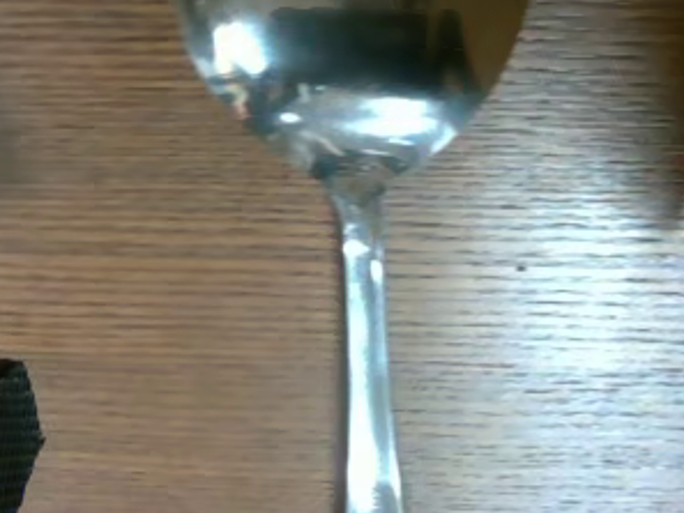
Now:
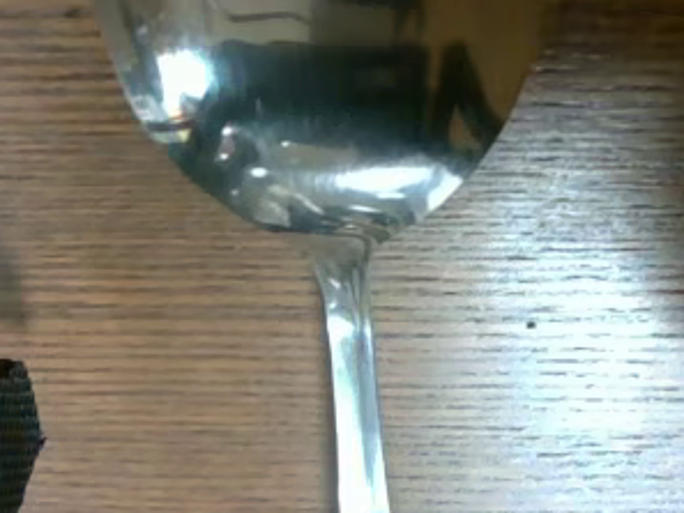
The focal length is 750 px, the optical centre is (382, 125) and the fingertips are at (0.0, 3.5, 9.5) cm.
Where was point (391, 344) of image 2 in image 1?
[397, 284]
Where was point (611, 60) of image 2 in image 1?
[591, 33]
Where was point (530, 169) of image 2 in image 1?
[522, 126]
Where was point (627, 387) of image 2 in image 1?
[605, 328]
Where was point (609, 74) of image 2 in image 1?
[589, 45]
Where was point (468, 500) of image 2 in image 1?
[463, 433]
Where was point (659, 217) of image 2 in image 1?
[633, 172]
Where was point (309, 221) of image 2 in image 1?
[330, 164]
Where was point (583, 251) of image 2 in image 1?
[567, 202]
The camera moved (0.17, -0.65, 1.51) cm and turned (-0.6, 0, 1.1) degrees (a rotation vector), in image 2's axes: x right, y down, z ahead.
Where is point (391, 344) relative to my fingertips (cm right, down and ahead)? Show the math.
In image 1: (397, 284)
Lens distortion: small
Corrected for the turn = (397, 284) rotated by (0.6, 0, -1.1) degrees = (400, 275)
Disparity in y = 275 - 344 = -69 px
Pixels from centre = 275 - 125 = 150 px
Depth = (focal length × move down - pixels from centre × move ahead) / disparity = (750 × (-0.65) - 150 × 1.51) / (-69) = (-487.5 - 226.5) / (-69) = -714 / (-69) = 10.3 cm
Right of the camera = (x - centre x) × depth / focal length = (391 - 382) × 10.3 / 750 = 0.1 cm
Down from the camera = (y - centre y) × depth / focal length = (344 - 125) × 10.3 / 750 = 3.0 cm
From the fingertips = (right, down, depth) - fingertips = (0.1, 3.0, 10.3) - (0.0, 3.5, 9.5) = (0.1, -0.5, 0.8) cm
Between the fingers? maybe
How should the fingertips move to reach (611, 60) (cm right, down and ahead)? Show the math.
In image 1: (591, 33)
Lens distortion: small
Corrected for the turn = (591, 33) rotated by (0.6, 0, -1.1) degrees = (589, 21)
Disparity in y = 21 - 60 = -39 px
Pixels from centre = 21 - 125 = -104 px
Depth = (focal length × move down - pixels from centre × move ahead) / disparity = (750 × (-0.65) - (-104) × 1.51) / (-39) = (-487.5 - (-157.04)) / (-39) = -330.46 / (-39) = 8.5 cm
Right of the camera = (x - centre x) × depth / focal length = (611 - 382) × 8.5 / 750 = 2.6 cm
Down from the camera = (y - centre y) × depth / focal length = (60 - 125) × 8.5 / 750 = -0.7 cm
From the fingertips = (right, down, depth) - fingertips = (2.6, -0.7, 8.5) - (0.0, 3.5, 9.5) = (2.6, -4.2, -1.0) cm
Between the fingers? no
